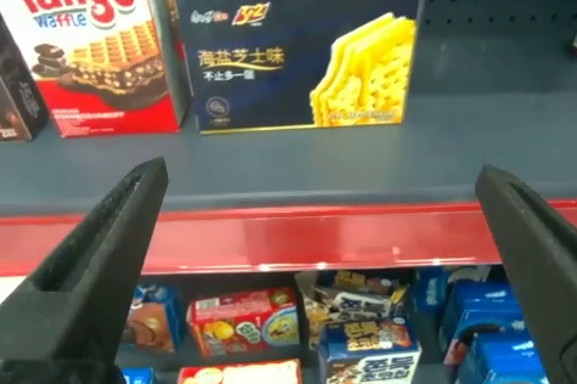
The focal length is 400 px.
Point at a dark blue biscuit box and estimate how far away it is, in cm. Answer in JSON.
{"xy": [369, 350], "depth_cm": 40.4}
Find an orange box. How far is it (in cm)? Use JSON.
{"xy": [245, 321], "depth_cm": 52.1}
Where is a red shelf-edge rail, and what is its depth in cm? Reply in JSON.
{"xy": [336, 236], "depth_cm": 23.0}
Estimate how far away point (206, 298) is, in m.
0.533
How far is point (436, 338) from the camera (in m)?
0.542
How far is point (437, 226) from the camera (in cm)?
23.2
